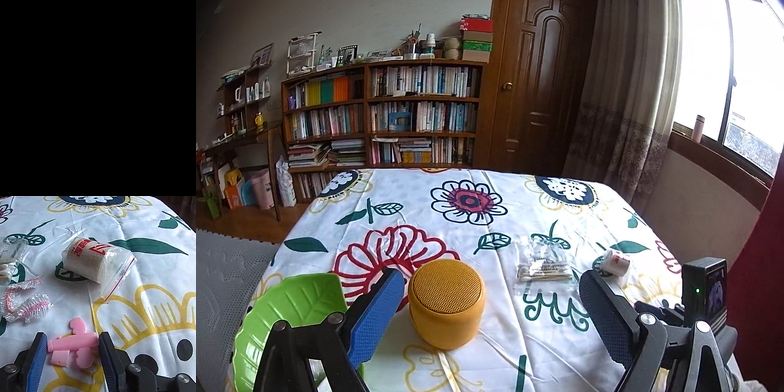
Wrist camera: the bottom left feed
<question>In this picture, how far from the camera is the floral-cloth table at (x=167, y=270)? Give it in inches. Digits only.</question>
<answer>7.2</answer>
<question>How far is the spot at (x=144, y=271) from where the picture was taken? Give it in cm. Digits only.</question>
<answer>18.1</answer>
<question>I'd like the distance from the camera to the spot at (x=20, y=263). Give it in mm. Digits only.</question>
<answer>181</answer>
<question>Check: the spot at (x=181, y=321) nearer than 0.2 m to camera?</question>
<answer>Yes</answer>
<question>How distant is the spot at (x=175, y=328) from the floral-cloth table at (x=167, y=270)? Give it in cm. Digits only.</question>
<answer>7.6</answer>
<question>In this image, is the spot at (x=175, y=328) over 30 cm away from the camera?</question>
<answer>No</answer>
